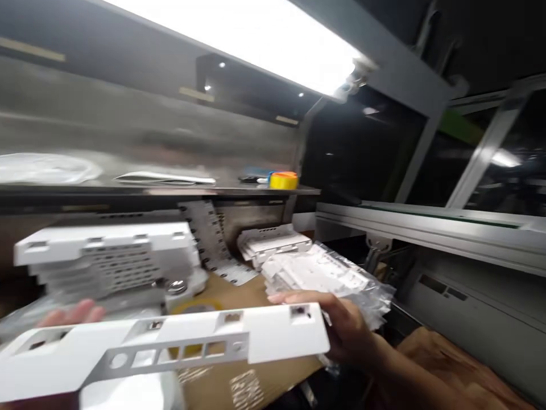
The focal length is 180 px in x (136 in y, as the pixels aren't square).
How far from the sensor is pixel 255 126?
619mm

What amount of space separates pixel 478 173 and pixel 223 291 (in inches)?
43.97

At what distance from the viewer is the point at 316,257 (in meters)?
0.530

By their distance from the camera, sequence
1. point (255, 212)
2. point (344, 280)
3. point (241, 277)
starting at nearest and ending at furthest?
point (344, 280) < point (241, 277) < point (255, 212)

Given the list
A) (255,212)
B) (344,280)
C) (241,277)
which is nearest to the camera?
(344,280)

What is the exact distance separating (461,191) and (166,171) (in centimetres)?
114.3

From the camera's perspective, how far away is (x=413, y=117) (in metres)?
1.018

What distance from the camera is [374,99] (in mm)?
1111

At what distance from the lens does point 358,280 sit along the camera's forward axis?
1.338 feet

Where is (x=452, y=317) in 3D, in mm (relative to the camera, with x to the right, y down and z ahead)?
(969, 809, 800)

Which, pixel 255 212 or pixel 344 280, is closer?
pixel 344 280

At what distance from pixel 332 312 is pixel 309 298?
30 mm

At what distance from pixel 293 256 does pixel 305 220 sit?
499 millimetres

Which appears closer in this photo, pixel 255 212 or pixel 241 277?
pixel 241 277

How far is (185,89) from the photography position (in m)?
0.512

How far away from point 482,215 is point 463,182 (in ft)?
0.653

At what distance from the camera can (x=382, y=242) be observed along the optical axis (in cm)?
60.6

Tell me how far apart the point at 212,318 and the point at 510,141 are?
3.591 feet

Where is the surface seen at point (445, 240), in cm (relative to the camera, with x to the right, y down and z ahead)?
(49.8, 13.6, 43.5)

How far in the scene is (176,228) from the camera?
0.464m

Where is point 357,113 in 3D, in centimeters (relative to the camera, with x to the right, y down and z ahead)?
(63.4, -90.1, 124.7)

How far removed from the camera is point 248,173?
680mm
